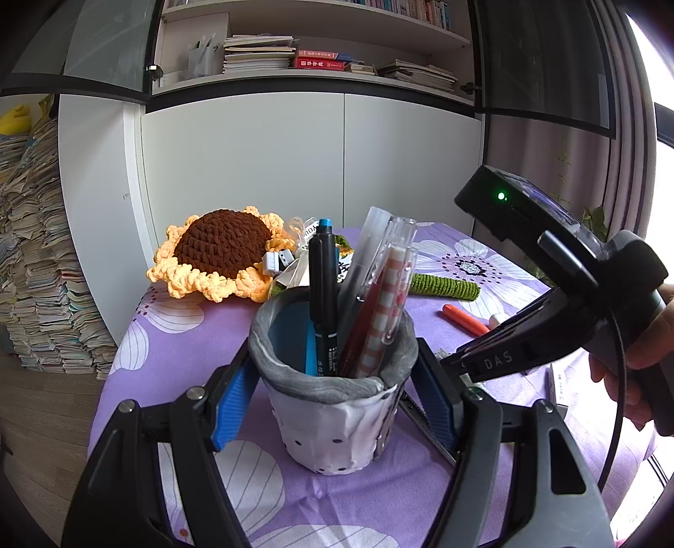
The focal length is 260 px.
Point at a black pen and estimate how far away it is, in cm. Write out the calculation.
Location: (321, 246)
Edges: (310, 297), (336, 297)
Size in the image = 336 - 310 = 26 px
Real size ~ 1.1 cm
Distance = focal length * real size / size in the image = 260 * 1.1 / 26 = 11.0 cm
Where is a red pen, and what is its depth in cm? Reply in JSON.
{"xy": [455, 315], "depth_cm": 24.9}
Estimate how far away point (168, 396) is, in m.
0.158
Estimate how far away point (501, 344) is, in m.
0.097
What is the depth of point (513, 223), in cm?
9.9
